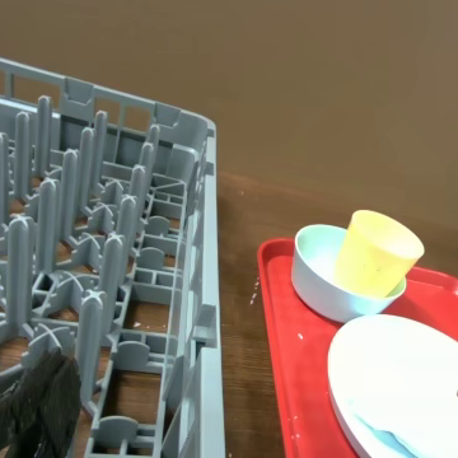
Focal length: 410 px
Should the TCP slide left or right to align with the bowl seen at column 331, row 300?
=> right
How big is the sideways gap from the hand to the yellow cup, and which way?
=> right by 88 mm
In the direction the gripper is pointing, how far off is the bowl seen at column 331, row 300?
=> 240 mm
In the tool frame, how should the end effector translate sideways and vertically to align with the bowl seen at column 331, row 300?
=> right by 44 mm / down by 152 mm
